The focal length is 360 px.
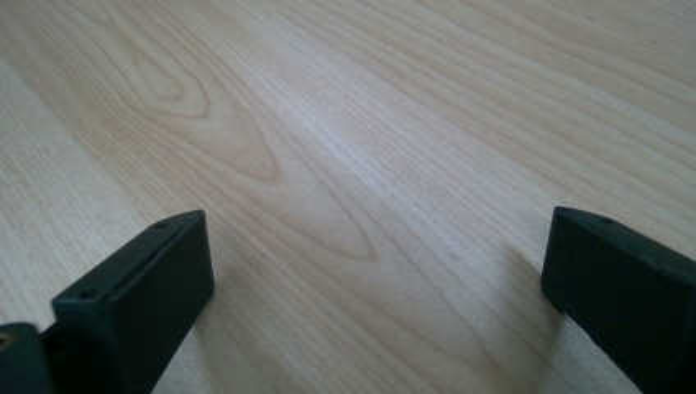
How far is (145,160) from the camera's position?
0.381ft

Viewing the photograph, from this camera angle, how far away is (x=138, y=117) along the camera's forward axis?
0.124 m

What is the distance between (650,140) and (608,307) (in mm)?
87

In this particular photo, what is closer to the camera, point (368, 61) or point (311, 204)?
point (311, 204)

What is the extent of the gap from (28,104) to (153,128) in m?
0.048

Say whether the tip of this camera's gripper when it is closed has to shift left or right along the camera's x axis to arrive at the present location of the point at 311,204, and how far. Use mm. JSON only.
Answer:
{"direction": "left", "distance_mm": 20}

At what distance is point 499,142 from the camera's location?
0.394 ft

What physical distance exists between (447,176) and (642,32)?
0.370ft

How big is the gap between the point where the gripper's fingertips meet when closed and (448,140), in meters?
0.037

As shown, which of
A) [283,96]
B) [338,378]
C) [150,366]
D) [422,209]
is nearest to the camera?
[150,366]

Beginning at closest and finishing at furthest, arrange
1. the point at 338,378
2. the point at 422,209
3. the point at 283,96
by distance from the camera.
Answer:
1. the point at 338,378
2. the point at 422,209
3. the point at 283,96

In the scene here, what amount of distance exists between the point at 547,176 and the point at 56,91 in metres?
0.174

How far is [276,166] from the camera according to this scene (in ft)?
0.378

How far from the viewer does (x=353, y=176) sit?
0.114m

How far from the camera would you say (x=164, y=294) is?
6.5cm

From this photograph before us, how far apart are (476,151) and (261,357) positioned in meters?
0.090

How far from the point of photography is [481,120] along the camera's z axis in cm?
12.4

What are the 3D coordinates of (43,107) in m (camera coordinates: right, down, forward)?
(-0.108, -0.032, 0.126)

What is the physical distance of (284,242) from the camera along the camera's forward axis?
10.4cm

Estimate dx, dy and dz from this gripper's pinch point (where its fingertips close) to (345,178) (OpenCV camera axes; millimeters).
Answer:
(-9, -12, 1)

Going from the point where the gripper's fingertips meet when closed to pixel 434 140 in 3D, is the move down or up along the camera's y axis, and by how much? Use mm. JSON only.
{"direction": "up", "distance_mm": 26}

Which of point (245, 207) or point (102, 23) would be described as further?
point (102, 23)

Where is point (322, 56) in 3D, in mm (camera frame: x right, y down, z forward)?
(-10, -54, 138)

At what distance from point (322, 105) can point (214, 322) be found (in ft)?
0.256

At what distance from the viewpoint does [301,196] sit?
11.1 centimetres

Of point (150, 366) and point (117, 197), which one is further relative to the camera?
point (117, 197)

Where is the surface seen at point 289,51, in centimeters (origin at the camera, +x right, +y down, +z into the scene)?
(-2.3, -5.7, 13.9)
